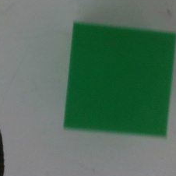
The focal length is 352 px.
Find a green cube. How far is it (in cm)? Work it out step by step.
Position in the image: (120, 79)
Edges: (114, 132), (125, 26)
Size in pixels = √((125 - 114)² + (132 - 26)²) = 107 px
True size ≈ 5.1 cm
Depth = focal length · true size / size in pixels = 352 · 5.1 / 107 = 16.8 cm
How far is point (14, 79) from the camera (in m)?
0.21
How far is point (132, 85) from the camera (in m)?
0.17
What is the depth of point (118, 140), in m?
0.22
